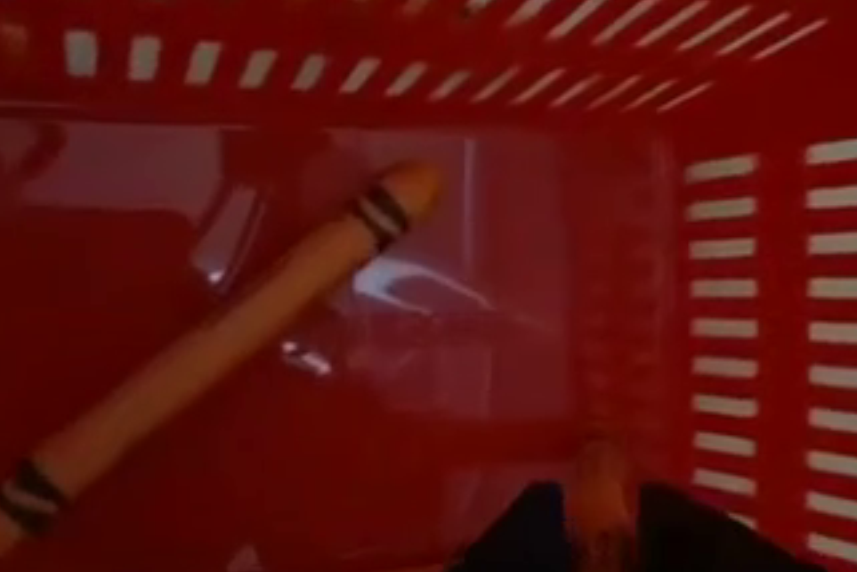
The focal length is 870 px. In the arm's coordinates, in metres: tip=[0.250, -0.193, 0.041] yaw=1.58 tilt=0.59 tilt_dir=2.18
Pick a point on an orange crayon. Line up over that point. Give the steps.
Orange crayon: at (602, 535)
Where the gripper would land: (463, 472)
Error right in the image ≈ -0.008 m (measured in the arm's xy plane; from this camera angle, the point appears right of the landing spot)
Error up in the image ≈ 0.001 m
Image right, in the arm's axes = (cos(yaw), sin(yaw)) = (cos(1.58), sin(1.58)) = (-0.009, 1.000)
Image up, in the arm's axes = (-sin(yaw), cos(yaw)) = (-1.000, -0.009)
Move = error right × image right + error up × image up = -0.008 × (-0.009, 1.000) + 0.001 × (-1.000, -0.009) = (-0.001, -0.008) m
Target = tip + move = (0.250, -0.193) + (-0.001, -0.008) = (0.249, -0.201) m
Distance to move = √((-0.001)² + (-0.008)²) = 0.008 m
Already lined up (within 0.02 m)? 0.008 < 0.02, so yes
